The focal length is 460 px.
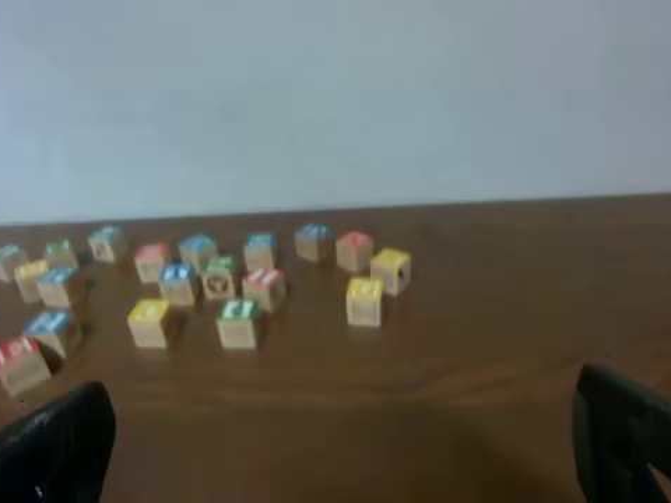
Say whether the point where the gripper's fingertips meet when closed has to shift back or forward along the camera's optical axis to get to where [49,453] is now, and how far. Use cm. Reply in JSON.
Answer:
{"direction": "back", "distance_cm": 2.2}

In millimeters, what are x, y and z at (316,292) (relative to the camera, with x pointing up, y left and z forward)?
(-41, 19, 453)

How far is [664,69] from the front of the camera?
544mm

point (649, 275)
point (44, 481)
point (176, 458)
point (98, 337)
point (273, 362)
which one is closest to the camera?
point (44, 481)

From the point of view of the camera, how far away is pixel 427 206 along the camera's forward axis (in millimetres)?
623

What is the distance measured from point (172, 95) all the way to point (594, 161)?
55.3 centimetres

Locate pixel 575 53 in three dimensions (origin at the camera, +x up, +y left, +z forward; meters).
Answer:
(0.236, -0.286, 0.537)

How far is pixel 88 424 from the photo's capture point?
0.084m

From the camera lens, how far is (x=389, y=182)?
0.615m

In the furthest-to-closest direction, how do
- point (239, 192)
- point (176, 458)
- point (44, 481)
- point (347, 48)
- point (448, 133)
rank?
point (239, 192) → point (448, 133) → point (347, 48) → point (176, 458) → point (44, 481)

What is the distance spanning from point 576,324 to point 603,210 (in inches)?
10.47

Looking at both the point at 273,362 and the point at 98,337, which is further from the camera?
the point at 98,337

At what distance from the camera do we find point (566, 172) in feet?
1.987

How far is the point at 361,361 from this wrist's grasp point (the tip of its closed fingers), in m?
0.276

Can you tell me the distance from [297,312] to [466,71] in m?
0.358

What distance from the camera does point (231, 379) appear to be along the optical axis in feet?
1.160

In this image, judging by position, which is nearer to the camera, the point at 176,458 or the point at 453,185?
the point at 176,458

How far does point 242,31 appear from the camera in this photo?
52.9cm

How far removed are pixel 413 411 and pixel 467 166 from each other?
385 millimetres

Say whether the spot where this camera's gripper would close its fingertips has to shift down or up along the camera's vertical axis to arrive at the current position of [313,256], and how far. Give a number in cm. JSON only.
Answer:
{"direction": "up", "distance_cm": 2.9}

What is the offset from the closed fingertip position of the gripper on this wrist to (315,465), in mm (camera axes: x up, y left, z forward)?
(-100, 12, 189)

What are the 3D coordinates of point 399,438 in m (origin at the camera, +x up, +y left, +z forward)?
(-0.123, -0.042, 0.298)

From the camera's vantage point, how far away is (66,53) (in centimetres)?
54.2

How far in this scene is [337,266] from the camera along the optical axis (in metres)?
0.495

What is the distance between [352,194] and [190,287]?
273 millimetres

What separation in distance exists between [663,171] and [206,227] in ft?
2.018

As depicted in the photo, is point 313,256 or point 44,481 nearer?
point 44,481
